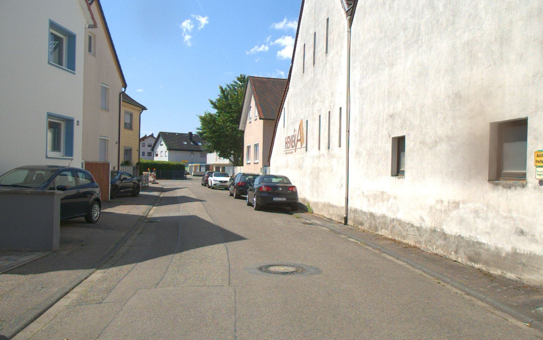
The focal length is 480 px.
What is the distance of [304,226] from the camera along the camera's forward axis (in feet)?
46.0

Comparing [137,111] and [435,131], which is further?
[137,111]

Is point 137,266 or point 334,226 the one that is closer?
point 137,266

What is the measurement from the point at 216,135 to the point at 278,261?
43519mm

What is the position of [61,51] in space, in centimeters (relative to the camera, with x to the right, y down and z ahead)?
(-745, -400, 1709)

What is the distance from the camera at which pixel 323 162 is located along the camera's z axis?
17.4 meters

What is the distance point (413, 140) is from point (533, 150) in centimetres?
372

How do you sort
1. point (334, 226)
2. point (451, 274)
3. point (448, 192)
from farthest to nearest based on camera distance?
point (334, 226) → point (448, 192) → point (451, 274)

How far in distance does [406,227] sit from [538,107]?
456 centimetres

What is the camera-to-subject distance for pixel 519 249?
23.1 ft

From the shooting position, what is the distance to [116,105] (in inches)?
1173

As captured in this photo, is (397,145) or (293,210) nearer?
(397,145)

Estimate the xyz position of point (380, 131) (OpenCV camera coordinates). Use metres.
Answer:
(2.79, -0.93, 12.27)

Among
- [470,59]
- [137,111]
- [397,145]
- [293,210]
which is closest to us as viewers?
[470,59]

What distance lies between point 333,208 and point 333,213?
19 cm

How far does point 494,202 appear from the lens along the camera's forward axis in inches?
303

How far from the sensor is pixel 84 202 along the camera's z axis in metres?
12.6

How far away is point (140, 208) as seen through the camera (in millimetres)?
19334

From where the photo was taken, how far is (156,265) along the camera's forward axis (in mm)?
8031

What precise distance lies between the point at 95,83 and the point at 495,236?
24192 mm

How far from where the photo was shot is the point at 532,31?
6.95m

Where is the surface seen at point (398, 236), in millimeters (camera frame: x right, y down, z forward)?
(2947, 1474, 11135)

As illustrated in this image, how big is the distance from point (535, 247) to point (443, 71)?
3.87 metres
